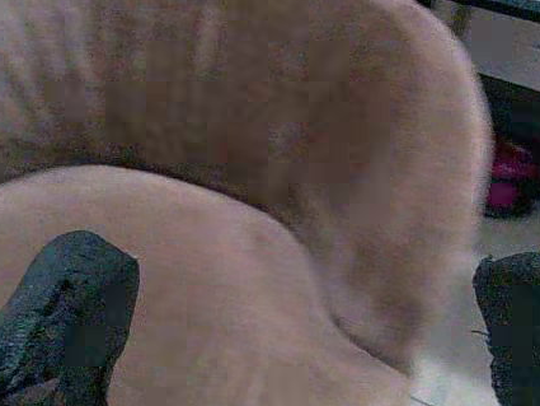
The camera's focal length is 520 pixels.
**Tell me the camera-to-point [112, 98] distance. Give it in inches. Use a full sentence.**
The depth of point [112, 98] is 32.8 in.

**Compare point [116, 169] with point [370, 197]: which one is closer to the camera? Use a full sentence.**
In the depth comparison of point [116, 169] and point [370, 197], the closer one is point [370, 197].

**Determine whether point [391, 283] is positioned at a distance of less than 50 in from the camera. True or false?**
True.

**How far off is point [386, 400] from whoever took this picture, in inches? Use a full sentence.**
Seen from the camera, point [386, 400] lies at a depth of 23.9 in.

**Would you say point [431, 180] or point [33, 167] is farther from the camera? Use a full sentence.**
Between point [431, 180] and point [33, 167], the greater distance from the camera belongs to point [33, 167].

